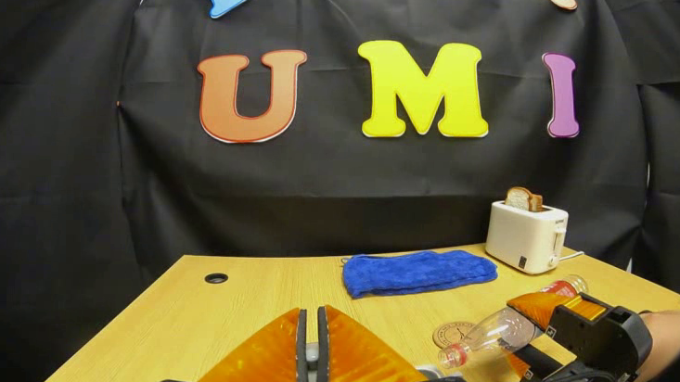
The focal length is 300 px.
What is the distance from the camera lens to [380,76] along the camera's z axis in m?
0.702

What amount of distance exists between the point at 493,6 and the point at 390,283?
95.0cm

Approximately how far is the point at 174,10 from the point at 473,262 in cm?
116.7

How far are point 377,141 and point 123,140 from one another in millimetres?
706

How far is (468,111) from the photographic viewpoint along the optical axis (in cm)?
69.9

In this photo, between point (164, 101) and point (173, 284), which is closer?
point (173, 284)

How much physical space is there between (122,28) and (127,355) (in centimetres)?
98.6

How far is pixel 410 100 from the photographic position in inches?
27.71

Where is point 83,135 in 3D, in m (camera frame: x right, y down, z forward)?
(-0.653, -0.162, 0.534)

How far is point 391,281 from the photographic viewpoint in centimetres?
53.9

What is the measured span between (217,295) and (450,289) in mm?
462

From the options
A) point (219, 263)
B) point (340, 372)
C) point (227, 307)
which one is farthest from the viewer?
point (219, 263)

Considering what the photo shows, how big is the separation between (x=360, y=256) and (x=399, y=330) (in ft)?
0.887

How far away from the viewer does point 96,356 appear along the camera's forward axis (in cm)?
24.1

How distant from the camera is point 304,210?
28.46 inches

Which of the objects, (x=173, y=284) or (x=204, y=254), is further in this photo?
(x=204, y=254)

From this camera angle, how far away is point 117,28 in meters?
0.577

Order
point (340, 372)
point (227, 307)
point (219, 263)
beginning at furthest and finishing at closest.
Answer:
point (219, 263) → point (227, 307) → point (340, 372)

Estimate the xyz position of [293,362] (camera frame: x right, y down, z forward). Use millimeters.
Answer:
(-15, 70, 90)

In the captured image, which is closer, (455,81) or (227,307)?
(227,307)

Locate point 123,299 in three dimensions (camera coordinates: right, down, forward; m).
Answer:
(-0.615, 0.362, 0.634)

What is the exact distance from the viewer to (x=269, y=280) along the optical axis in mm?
595

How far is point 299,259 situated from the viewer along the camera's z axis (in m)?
0.725
